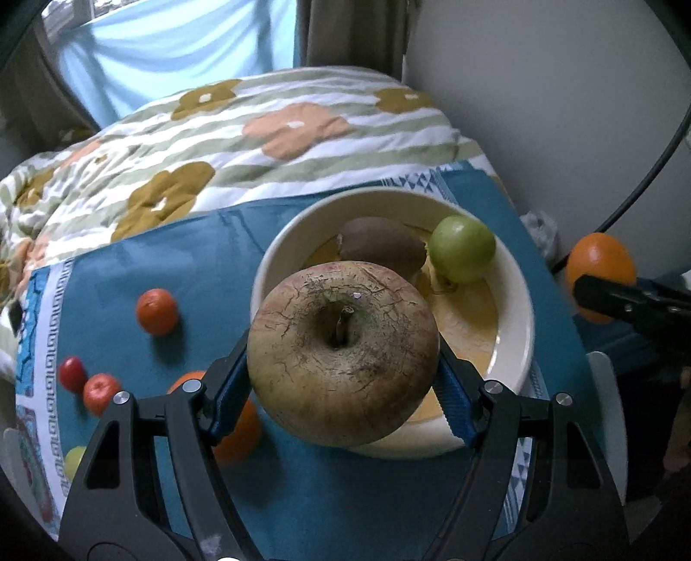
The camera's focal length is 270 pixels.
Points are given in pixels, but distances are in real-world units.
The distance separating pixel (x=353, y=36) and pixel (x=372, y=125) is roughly 29 inches.
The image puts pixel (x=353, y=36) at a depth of 36 inches.
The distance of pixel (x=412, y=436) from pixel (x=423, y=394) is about 3 inches.
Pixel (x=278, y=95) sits 29 inches from the camera.
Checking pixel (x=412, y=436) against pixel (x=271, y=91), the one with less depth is pixel (x=412, y=436).
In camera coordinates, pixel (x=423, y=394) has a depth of 3 inches.
